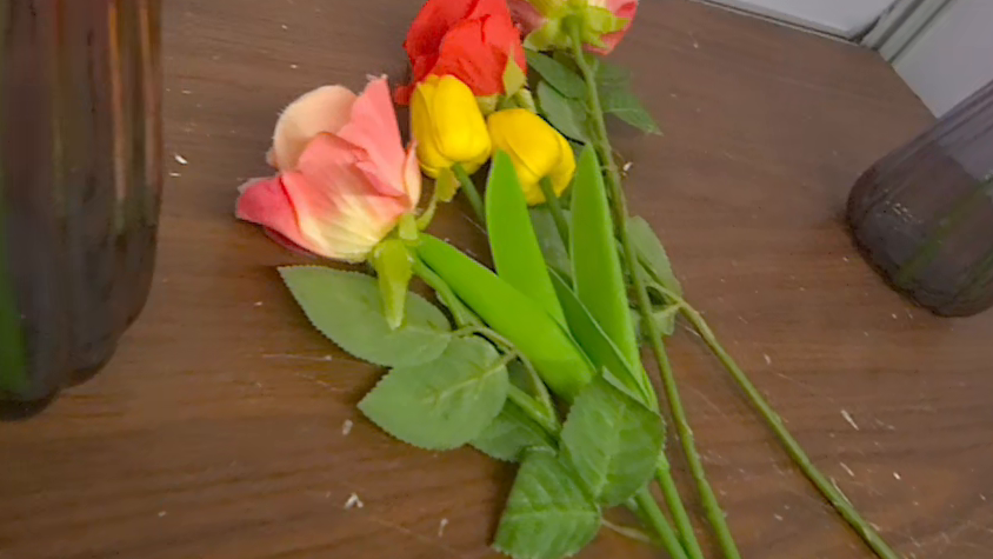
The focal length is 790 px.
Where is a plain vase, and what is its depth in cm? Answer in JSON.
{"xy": [985, 187], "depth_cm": 44.7}
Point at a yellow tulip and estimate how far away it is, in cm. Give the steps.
Pixel: (521, 133)
Endpoints: (500, 111), (563, 191)
Apparent size = sqrt((563 - 500)^2 + (191 - 111)^2) = 102 px
Physical size: about 4.1 cm
Depth = focal length * physical size / apparent size = 790 * 4.1 / 102 = 31.8 cm
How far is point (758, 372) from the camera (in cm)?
37.4
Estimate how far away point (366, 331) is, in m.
0.27
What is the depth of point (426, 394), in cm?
26.6
